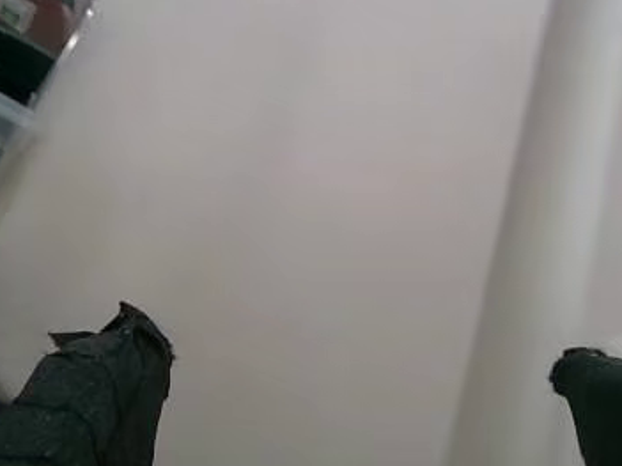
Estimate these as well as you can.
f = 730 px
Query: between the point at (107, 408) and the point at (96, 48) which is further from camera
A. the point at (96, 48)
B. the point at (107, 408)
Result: A
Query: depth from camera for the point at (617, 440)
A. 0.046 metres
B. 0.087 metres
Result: B
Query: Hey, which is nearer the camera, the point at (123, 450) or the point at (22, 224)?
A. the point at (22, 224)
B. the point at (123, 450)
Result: B
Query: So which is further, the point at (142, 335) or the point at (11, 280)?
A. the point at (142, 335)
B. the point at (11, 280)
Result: B
